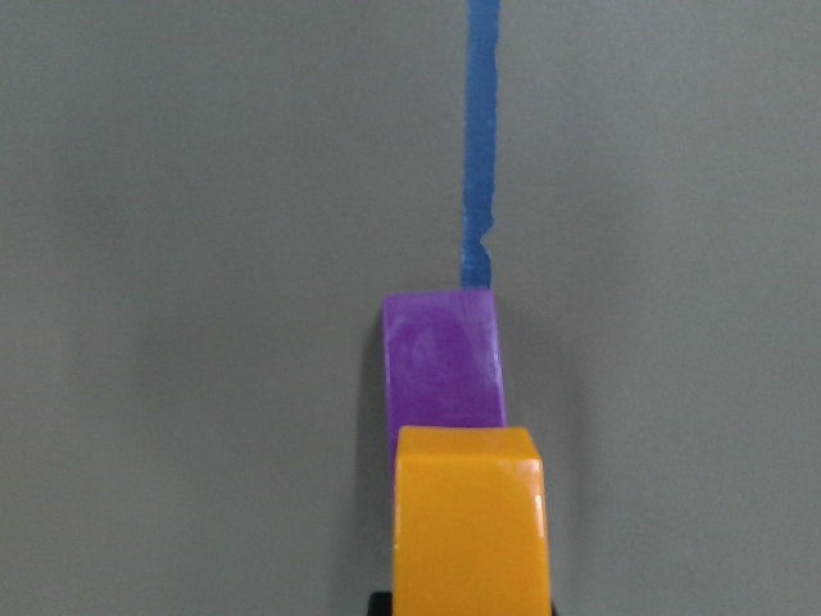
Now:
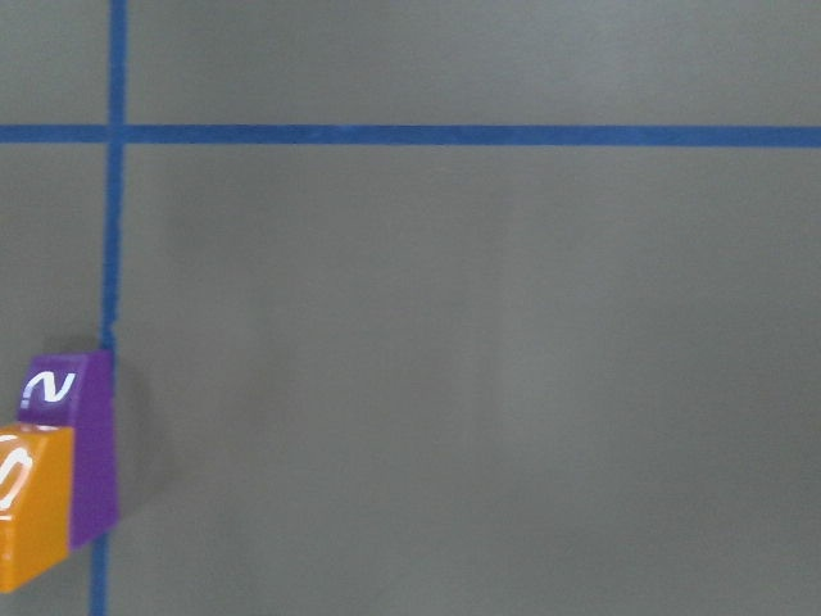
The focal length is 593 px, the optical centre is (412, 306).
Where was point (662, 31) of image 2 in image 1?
out of view
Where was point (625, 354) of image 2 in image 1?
out of view
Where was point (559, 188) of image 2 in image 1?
out of view
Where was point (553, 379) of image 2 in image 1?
out of view
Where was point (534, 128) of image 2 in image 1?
out of view
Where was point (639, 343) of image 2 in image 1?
out of view
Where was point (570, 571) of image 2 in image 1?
out of view
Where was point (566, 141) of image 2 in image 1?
out of view
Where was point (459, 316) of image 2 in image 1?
out of view
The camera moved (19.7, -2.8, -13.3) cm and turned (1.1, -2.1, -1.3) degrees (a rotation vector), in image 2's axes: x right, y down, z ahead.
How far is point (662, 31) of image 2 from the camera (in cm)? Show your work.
Match in image 1: out of view, so can't triangulate
Depth: about 29.2 cm
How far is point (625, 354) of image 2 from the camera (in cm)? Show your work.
Match in image 1: out of view, so can't triangulate
Depth: about 29.7 cm
